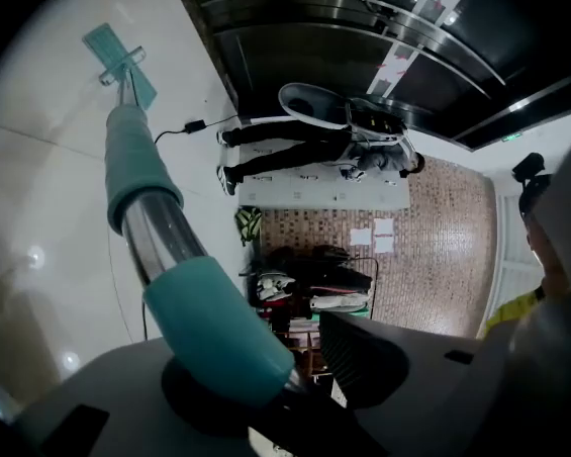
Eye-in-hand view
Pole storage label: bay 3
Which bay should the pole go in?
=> The pole should go in bay 3.
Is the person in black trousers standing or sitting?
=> Standing
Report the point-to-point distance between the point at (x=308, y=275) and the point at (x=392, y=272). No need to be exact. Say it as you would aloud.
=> One hundred five centimetres.
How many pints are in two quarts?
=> Four pints
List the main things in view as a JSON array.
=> ["metal pole with teal sleeves", "person in black trousers", "person in yellow", "brick wall", "sheets of paper", "hanging clothes", "shiny pale floor", "black cable"]
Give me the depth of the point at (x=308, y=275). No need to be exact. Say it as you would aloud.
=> One hundred thirty-six centimetres.
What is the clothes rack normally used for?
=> Hanging clothes
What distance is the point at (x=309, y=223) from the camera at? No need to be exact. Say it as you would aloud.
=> One hundred fifty-five centimetres.
